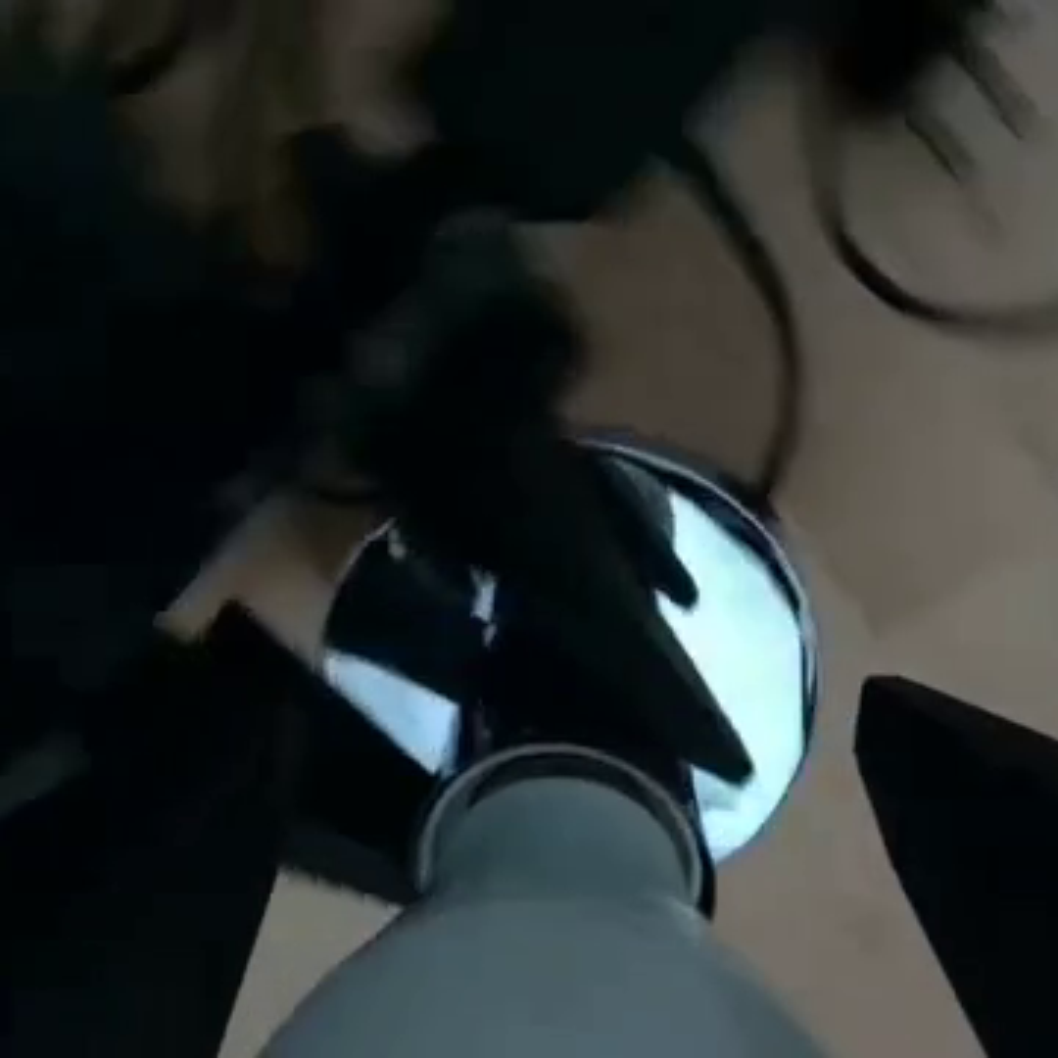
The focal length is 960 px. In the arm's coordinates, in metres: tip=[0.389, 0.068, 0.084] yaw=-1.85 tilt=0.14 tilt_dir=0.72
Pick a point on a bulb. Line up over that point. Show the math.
Bulb: at (542, 947)
Going straight down, the gripper lands at: (583, 638)
Offset right in the picture ≈ -0.002 m
Offset up in the picture ≈ -0.004 m
Picture right, in the arm's axes = (cos(yaw), sin(yaw)) = (cos(-1.85), sin(-1.85)) = (-0.276, -0.961)
Picture up, in the arm's axes = (-sin(yaw), cos(yaw)) = (0.961, -0.276)
Move = offset right · picture right + offset up · picture up = -0.002 · (-0.276, -0.961) + (-0.004) · (0.961, -0.276) = (-0.003, 0.003) m
Target = tip + move = (0.389, 0.068) + (-0.003, 0.003) = (0.386, 0.071) m
Distance to move = √((-0.003)² + 0.003²) = 0.004 m
Lined up already (within 0.02 m)? 0.004 < 0.02, so yes
